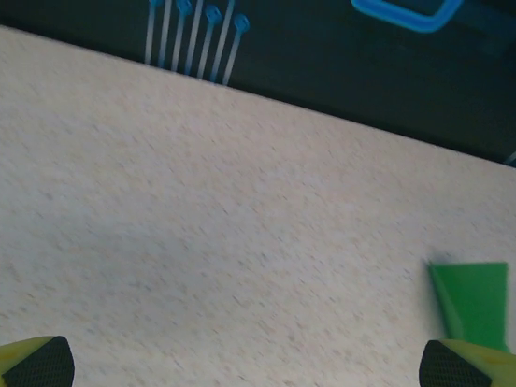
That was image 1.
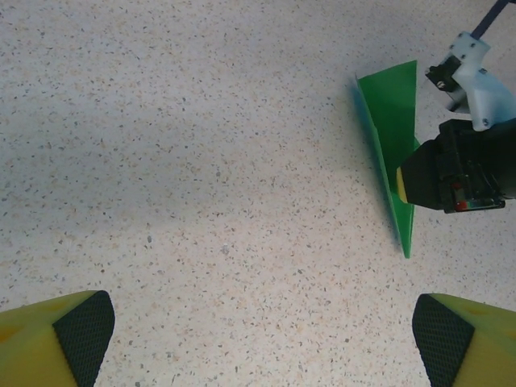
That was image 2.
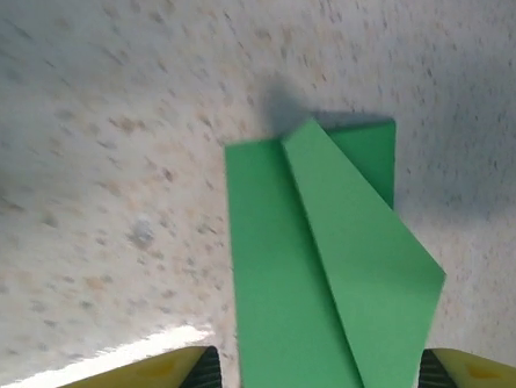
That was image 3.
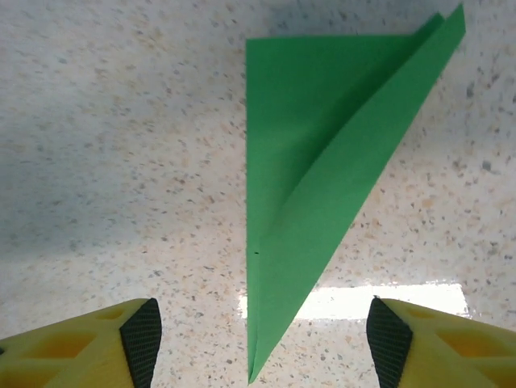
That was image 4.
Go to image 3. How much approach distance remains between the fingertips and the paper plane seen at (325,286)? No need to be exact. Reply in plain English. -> Measured along the approach axis, the fingertips are short of the paper plane seen at (325,286) by 10 cm.
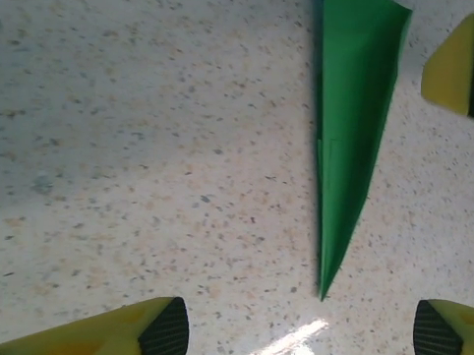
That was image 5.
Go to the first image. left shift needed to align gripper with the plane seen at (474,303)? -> no
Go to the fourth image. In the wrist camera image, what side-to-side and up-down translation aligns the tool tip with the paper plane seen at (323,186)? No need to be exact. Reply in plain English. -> To center the paper plane seen at (323,186) on the tool axis, the gripper moves 3 cm to the right and 1 cm up.
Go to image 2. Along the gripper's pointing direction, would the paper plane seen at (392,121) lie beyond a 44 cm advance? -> no
